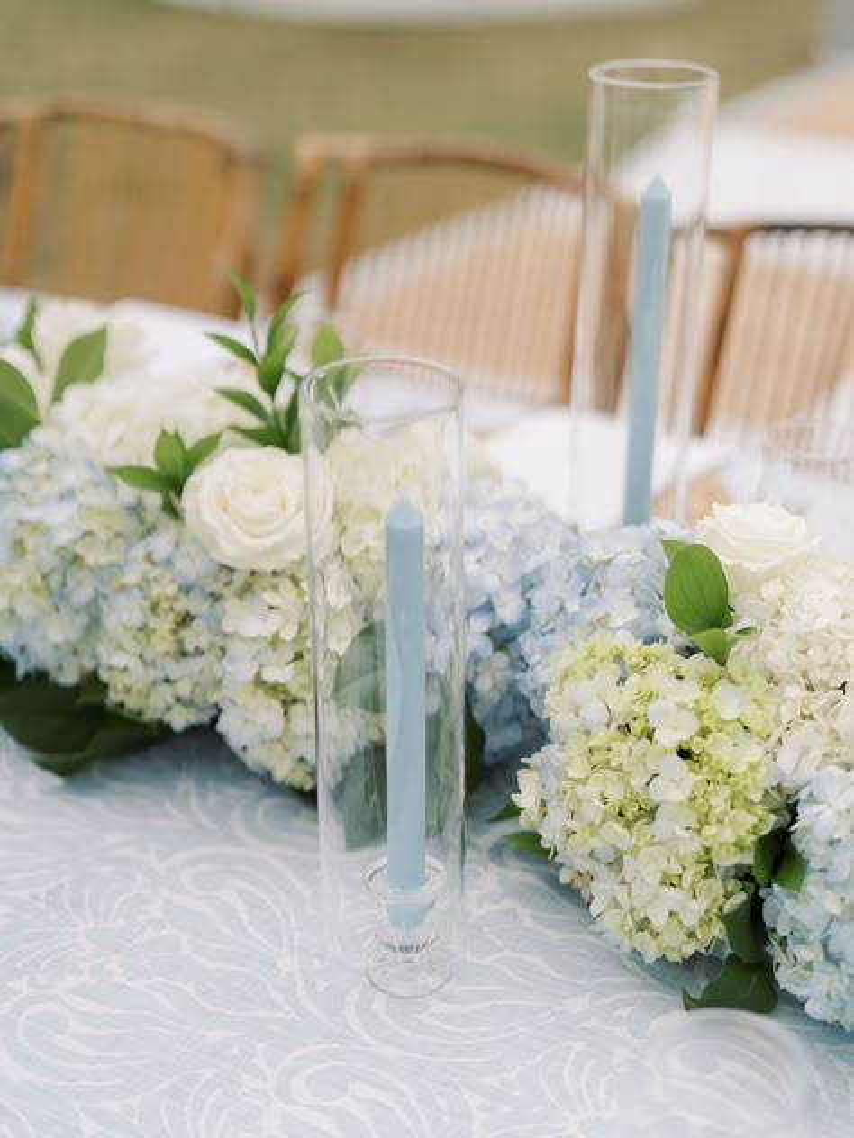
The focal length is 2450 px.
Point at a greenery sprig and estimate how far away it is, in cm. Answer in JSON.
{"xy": [274, 370], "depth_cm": 141.2}
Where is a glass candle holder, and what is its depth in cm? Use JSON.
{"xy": [388, 661], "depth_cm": 117.3}
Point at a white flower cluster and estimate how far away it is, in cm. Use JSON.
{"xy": [653, 787], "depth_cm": 119.8}
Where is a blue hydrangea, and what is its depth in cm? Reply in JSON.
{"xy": [545, 602], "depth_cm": 133.2}
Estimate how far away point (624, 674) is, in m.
1.25
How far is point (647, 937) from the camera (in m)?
1.23
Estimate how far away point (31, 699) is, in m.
1.43
